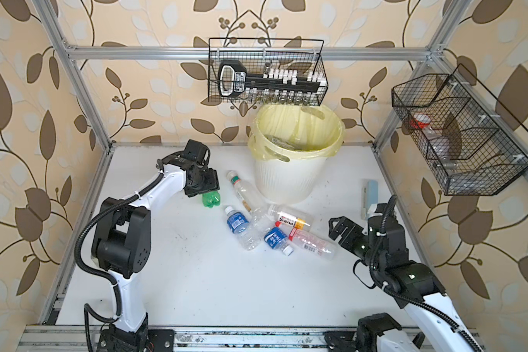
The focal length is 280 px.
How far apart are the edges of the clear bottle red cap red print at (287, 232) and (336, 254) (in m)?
0.159
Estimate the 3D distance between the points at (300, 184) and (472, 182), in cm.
42.5
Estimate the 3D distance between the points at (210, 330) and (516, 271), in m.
0.761
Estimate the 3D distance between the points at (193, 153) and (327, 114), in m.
0.471
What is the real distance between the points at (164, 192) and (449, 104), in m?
0.845
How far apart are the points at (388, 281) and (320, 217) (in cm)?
45.9
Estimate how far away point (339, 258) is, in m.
0.891
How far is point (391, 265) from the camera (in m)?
0.570
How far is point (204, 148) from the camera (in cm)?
79.4
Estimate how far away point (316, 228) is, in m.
0.971
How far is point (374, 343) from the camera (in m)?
0.647
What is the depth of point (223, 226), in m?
0.976
